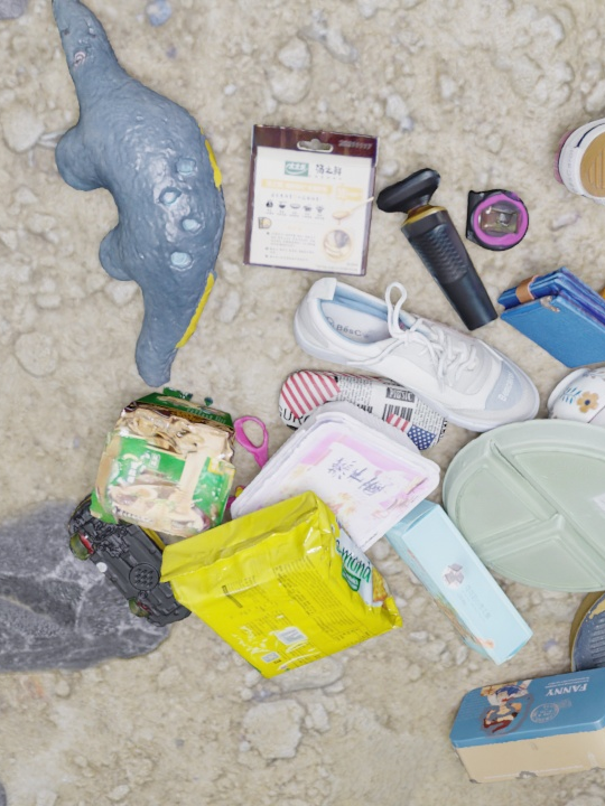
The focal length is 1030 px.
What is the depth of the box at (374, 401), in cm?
98.9
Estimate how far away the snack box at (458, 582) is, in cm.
101.2
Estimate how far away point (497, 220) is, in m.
0.921
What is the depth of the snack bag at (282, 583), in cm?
96.4
